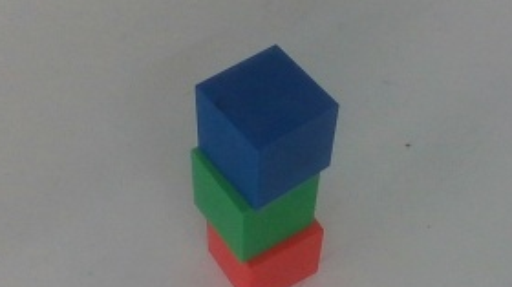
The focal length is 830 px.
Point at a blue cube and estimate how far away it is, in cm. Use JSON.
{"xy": [266, 108], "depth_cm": 40.3}
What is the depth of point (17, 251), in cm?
52.4
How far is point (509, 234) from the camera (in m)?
0.559
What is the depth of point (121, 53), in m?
0.644
